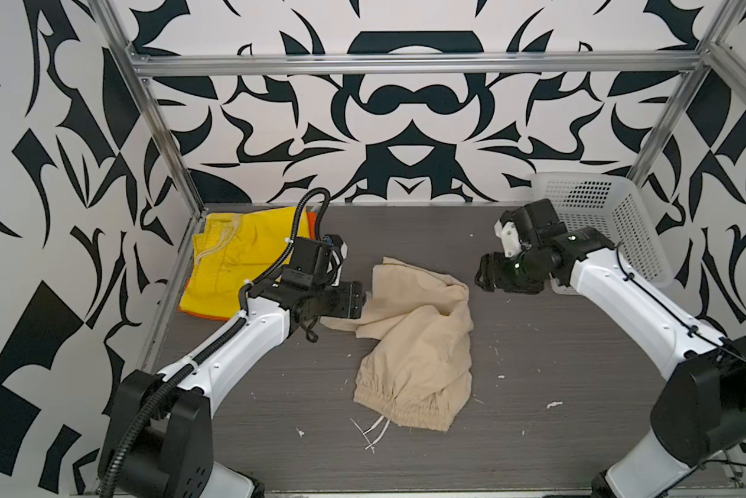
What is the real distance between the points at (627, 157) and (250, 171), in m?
1.000
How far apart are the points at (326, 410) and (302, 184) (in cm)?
62.1
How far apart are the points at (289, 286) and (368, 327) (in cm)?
31.8
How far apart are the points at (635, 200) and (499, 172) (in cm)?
34.3
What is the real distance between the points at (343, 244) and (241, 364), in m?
0.349
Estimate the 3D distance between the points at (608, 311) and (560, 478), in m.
0.406
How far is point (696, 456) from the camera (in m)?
0.464
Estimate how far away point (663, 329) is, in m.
0.497
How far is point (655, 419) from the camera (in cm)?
50.8
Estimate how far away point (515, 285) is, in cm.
77.8
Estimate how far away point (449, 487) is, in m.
0.794
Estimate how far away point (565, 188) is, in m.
1.198
